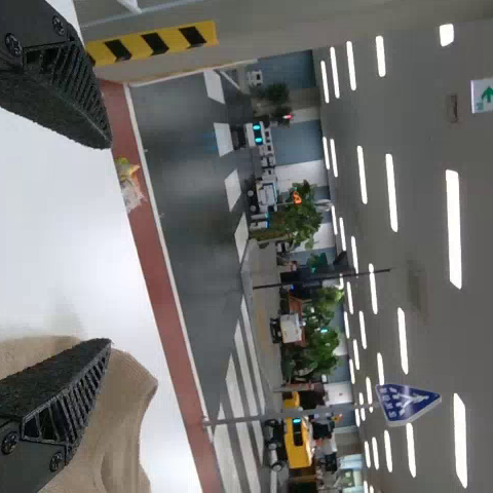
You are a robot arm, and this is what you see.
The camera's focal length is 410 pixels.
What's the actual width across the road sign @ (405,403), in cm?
That'd be about 43 centimeters.

